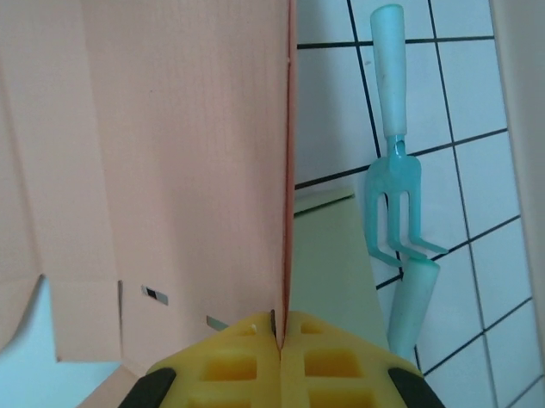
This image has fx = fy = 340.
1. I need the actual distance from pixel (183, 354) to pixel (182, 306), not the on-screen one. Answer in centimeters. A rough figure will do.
9
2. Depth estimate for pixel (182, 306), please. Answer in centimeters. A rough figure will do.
15
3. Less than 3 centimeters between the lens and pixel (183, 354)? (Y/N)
N
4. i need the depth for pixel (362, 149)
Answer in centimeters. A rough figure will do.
28
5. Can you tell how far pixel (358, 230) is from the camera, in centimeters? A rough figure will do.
22
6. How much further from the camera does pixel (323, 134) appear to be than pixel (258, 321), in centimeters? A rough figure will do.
18
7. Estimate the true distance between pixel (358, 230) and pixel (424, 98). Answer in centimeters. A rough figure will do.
17
